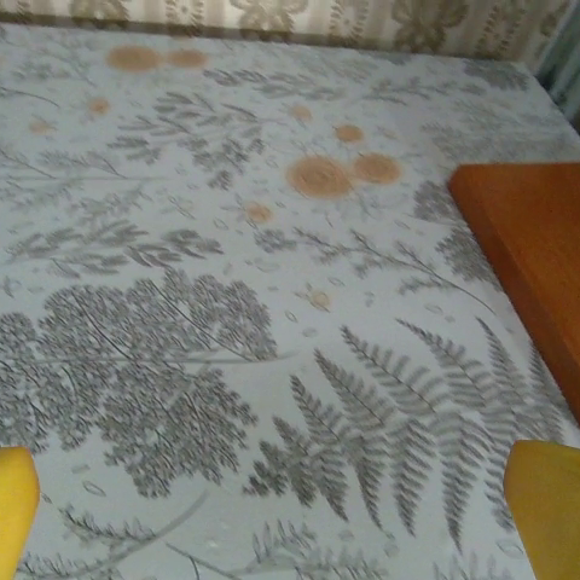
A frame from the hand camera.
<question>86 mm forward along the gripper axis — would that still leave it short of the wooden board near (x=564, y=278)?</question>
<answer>yes</answer>
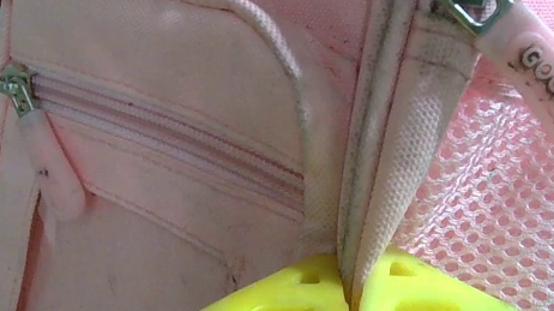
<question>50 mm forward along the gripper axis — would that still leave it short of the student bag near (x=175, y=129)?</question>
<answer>no</answer>
